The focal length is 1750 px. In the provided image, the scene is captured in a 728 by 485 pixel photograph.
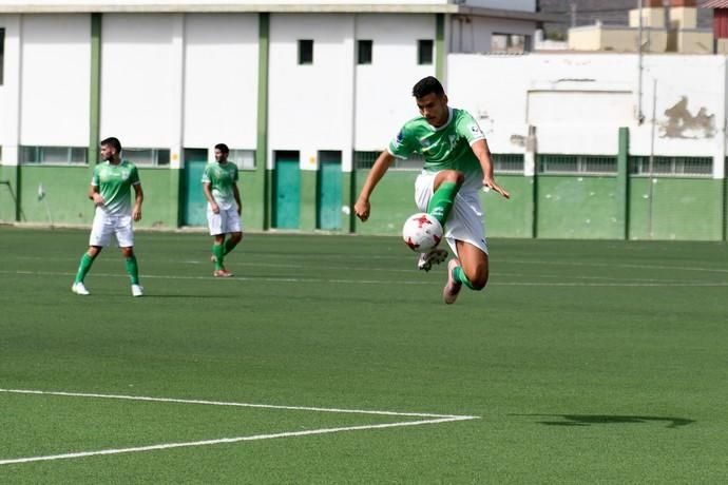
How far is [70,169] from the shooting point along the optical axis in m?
65.1

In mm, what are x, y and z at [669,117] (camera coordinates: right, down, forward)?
(10090, -4130, 57969)

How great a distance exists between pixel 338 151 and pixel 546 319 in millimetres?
39707

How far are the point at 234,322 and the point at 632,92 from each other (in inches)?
1522

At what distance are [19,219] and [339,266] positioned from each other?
32532mm

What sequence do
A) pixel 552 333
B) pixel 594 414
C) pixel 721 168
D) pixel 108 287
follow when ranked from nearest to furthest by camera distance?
pixel 594 414
pixel 552 333
pixel 108 287
pixel 721 168

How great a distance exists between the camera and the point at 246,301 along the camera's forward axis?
2534 centimetres

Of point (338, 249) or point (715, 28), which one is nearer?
point (338, 249)

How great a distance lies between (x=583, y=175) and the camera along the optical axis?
58844 millimetres

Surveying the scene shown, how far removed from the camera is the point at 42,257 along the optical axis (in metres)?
37.4

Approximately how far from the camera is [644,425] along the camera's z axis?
13.0 m

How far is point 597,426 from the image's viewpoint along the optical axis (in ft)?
42.4

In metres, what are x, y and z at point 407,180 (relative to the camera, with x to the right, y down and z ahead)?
(1.53, -2.15, 61.25)

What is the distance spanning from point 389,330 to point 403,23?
134ft

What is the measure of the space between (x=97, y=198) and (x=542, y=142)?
35.0m

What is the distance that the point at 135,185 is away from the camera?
25.8 meters

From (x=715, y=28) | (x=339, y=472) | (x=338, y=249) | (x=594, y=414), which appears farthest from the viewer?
(x=715, y=28)

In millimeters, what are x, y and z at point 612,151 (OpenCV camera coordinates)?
(8257, -3033, 58312)

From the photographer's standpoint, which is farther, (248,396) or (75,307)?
(75,307)

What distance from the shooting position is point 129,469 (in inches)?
421

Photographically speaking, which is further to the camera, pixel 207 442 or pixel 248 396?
pixel 248 396

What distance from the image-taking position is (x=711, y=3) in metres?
70.6

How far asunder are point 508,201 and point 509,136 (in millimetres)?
2281
